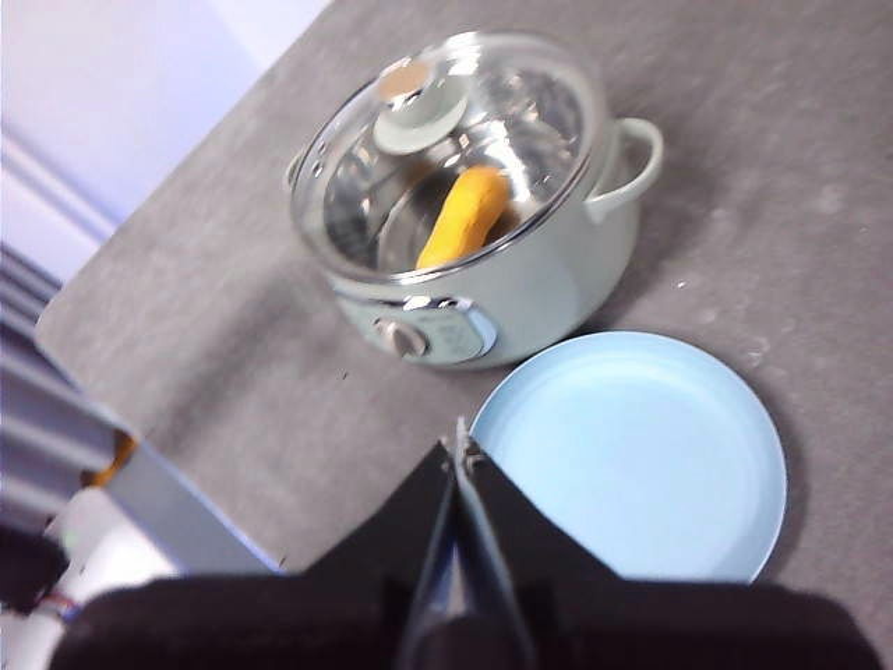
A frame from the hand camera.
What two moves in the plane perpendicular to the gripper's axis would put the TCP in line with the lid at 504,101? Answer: 4 cm right, then 6 cm up
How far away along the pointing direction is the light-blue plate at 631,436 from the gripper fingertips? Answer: 25 cm
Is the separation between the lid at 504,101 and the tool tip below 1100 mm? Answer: yes
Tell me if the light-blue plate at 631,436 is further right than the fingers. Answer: yes
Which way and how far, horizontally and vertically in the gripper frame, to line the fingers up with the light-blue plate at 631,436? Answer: 12 cm right, then 14 cm down
